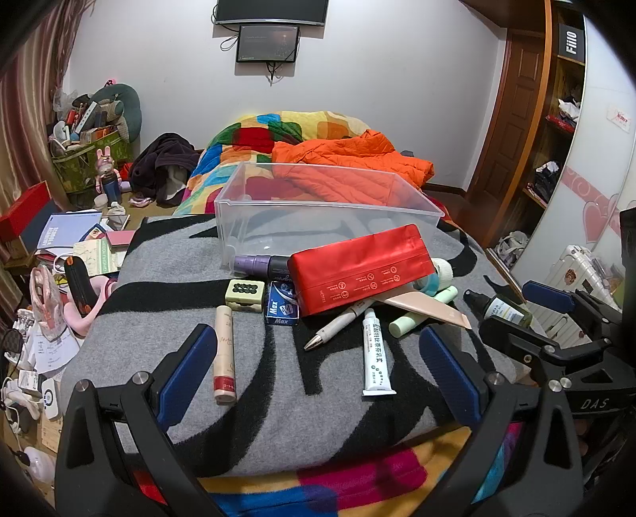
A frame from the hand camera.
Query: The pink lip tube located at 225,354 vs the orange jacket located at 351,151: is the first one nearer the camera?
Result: yep
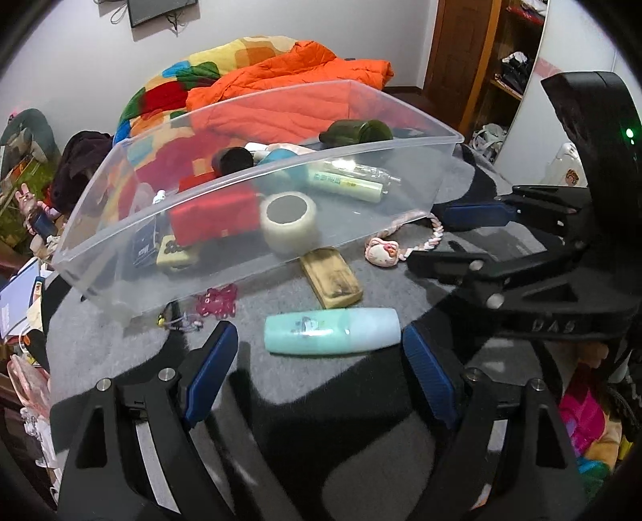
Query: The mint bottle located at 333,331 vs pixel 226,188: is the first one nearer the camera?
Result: nope
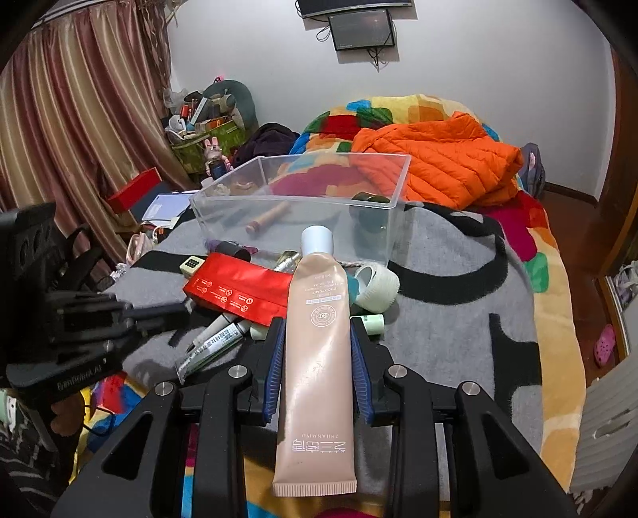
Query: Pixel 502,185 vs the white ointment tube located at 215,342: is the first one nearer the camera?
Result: nope
